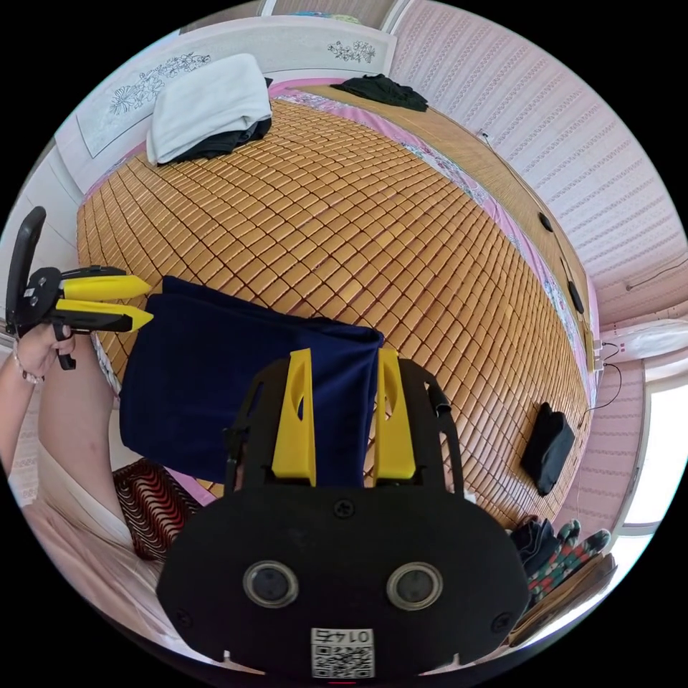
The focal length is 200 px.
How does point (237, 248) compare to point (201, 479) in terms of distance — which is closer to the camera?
point (201, 479)

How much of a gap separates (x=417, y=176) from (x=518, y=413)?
58.1 cm

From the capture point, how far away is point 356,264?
10.89 inches

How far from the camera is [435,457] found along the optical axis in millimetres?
61

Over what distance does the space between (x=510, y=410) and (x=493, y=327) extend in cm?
16.7

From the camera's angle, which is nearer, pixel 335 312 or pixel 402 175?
pixel 335 312

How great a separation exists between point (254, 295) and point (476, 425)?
391 mm

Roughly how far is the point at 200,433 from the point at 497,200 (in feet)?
3.098

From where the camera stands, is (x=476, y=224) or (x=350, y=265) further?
(x=476, y=224)

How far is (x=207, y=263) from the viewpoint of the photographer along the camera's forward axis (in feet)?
0.746

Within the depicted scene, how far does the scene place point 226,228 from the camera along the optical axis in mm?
240

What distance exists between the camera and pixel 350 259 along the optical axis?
27.6 cm

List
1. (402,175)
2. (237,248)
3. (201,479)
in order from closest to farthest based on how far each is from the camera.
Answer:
(201,479), (237,248), (402,175)

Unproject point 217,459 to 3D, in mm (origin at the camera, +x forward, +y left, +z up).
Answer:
(192, 155, -131)

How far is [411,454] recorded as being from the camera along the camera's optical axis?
2.45 inches

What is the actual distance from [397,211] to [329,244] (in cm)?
16.4

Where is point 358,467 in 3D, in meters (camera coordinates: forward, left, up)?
(0.220, -0.016, -0.142)

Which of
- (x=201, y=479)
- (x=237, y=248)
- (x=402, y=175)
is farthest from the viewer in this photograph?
(x=402, y=175)

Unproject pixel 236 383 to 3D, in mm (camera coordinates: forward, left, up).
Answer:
(210, 126, -37)

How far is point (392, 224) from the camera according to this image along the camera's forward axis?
30.9 centimetres

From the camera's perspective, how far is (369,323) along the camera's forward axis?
0.876ft

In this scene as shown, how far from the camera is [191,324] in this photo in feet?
0.677

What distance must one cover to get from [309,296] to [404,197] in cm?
30.3
